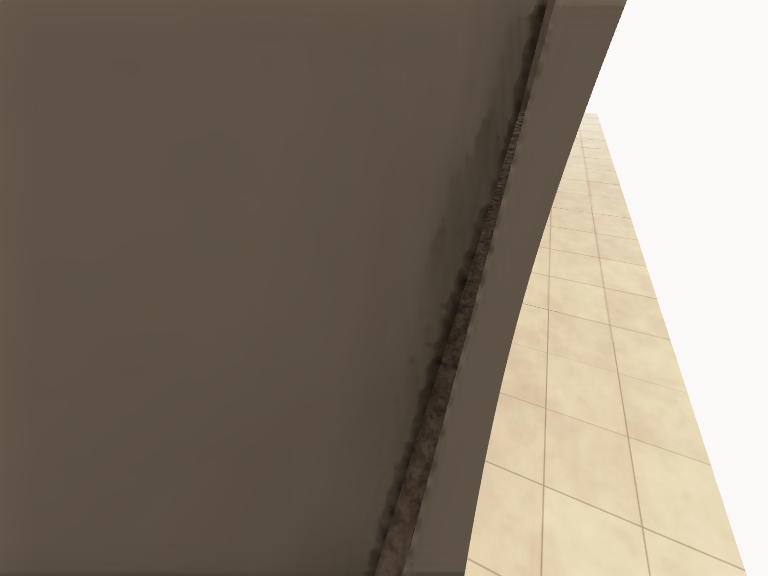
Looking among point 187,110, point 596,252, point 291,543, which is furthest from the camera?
point 596,252

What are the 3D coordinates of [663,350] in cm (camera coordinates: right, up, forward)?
(146.7, -32.8, 148.0)

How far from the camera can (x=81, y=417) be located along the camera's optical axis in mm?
65

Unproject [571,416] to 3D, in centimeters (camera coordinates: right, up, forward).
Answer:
(84.7, -58.0, 127.3)

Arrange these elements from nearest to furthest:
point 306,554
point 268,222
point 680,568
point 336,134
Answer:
1. point 268,222
2. point 336,134
3. point 306,554
4. point 680,568

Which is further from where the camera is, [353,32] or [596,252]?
[596,252]

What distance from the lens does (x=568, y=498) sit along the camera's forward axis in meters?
1.07

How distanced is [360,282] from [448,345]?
4.296 feet

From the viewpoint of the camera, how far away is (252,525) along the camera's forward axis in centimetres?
14.6

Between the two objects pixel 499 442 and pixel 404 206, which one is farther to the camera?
pixel 499 442

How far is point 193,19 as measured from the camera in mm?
66

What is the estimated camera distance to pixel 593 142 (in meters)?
3.53

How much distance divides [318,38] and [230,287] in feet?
0.32

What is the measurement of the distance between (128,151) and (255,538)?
0.19 metres

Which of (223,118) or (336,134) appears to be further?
(336,134)

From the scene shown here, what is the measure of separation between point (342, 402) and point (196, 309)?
165 mm

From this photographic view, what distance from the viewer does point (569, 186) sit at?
2.77 meters

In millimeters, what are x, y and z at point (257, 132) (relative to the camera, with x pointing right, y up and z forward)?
(-40, 50, 90)

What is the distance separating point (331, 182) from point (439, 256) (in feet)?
1.27

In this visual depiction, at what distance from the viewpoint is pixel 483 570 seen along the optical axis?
0.94 metres

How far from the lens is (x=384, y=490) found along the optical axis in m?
0.60

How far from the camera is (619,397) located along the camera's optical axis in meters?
1.32
